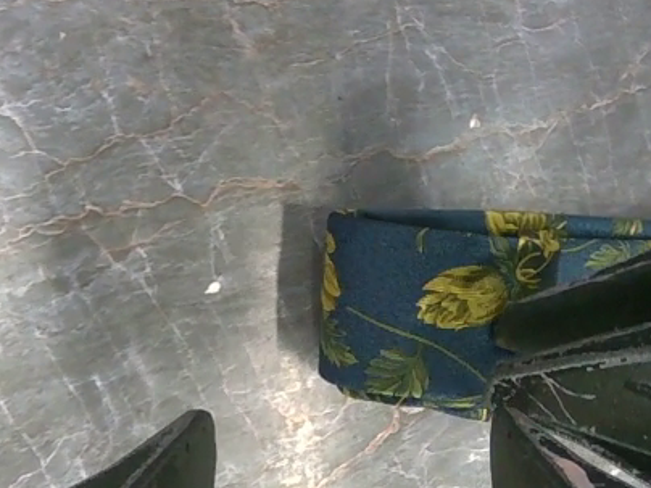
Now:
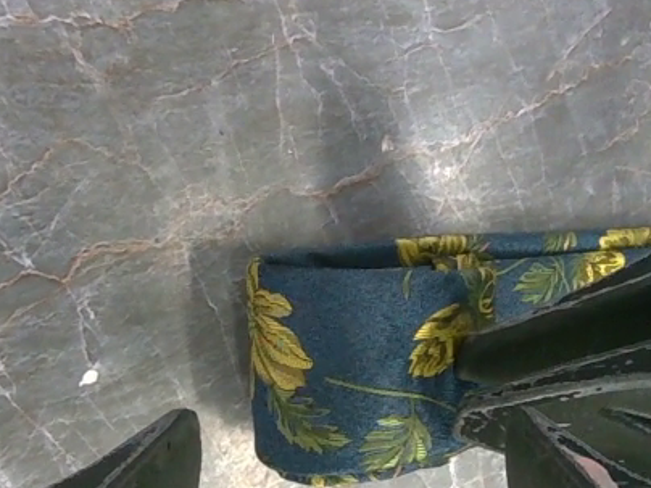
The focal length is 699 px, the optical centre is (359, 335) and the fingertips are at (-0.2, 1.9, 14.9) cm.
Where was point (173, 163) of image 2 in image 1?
[298, 119]
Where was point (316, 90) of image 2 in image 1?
[420, 71]
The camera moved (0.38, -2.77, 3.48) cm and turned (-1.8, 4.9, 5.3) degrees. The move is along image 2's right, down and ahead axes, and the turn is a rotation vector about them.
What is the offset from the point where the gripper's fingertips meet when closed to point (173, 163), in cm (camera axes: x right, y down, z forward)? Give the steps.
In image 1: (298, 119)
Lens distortion: small
Without the rotation = (298, 119) rotated by (1.8, -4.9, -5.3) degrees = (215, 101)
Parallax in y = 101 - 163 = -62 px
Pixels from centre = 101 - 335 = -234 px
Depth = (focal length * move down - pixels from centre * move ahead) / parallax = (699 * (-2.77) - (-234) * 3.48) / (-62) = (-1936.23 - (-814.32)) / (-62) = -1121.91 / (-62) = 18.1 cm
Right of the camera = (x - centre x) * depth / focal length = (173 - 359) * 18.1 / 699 = -4.8 cm
Down from the camera = (y - centre y) * depth / focal length = (163 - 335) * 18.1 / 699 = -4.5 cm
From the fingertips = (right, down, depth) - fingertips = (-4.8, -4.5, 18.1) - (-0.2, 1.9, 14.9) = (-4.6, -6.4, 3.2) cm
Is that point where the fingertips would close? no
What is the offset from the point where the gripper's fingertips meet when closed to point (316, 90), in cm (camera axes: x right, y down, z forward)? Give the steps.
In image 1: (420, 71)
Lens distortion: small
Without the rotation = (420, 71) rotated by (1.8, -4.9, -5.3) degrees = (335, 44)
Parallax in y = 44 - 90 = -46 px
Pixels from centre = 44 - 335 = -291 px
Depth = (focal length * move down - pixels from centre * move ahead) / parallax = (699 * (-2.77) - (-291) * 3.48) / (-46) = (-1936.23 - (-1012.68)) / (-46) = -923.55 / (-46) = 20.1 cm
Right of the camera = (x - centre x) * depth / focal length = (316 - 359) * 20.1 / 699 = -1.2 cm
Down from the camera = (y - centre y) * depth / focal length = (90 - 335) * 20.1 / 699 = -7.0 cm
From the fingertips = (right, down, depth) - fingertips = (-1.2, -7.0, 20.1) - (-0.2, 1.9, 14.9) = (-1.0, -8.9, 5.2) cm
Is that point where the fingertips would close? no
